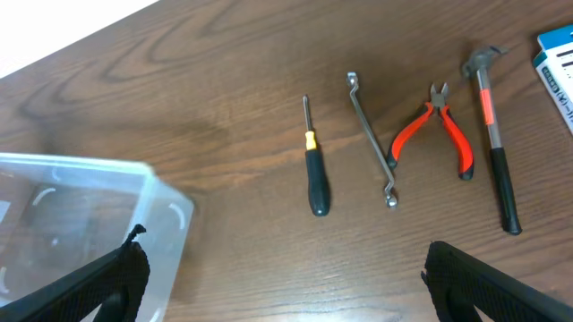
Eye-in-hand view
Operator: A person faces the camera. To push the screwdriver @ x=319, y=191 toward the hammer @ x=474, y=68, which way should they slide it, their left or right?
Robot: Left.
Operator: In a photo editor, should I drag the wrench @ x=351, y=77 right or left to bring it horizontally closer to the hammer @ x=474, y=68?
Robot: Right.
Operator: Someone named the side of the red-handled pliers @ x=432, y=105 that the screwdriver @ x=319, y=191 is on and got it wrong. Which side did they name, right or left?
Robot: Right.
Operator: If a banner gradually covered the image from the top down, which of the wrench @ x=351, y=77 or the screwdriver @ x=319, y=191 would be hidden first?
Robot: The wrench.
